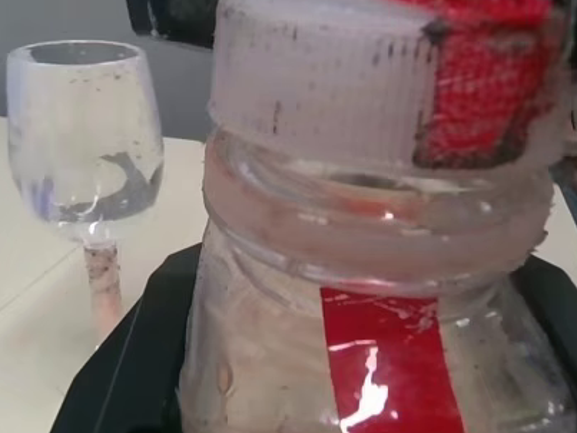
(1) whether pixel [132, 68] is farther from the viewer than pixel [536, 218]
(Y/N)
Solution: Y.
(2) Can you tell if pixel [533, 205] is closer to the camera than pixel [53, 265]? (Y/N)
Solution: Y.
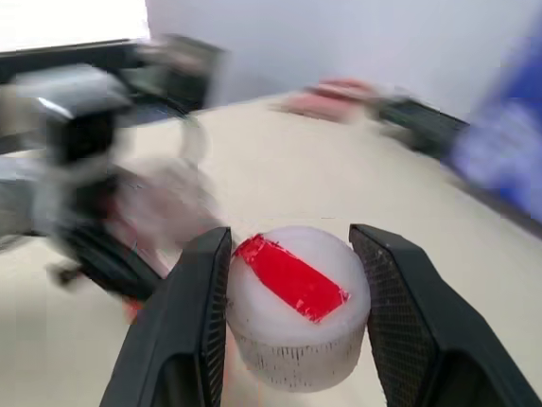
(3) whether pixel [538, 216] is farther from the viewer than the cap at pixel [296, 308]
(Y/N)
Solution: Y.
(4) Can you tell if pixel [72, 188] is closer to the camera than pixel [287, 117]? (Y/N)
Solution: Y.
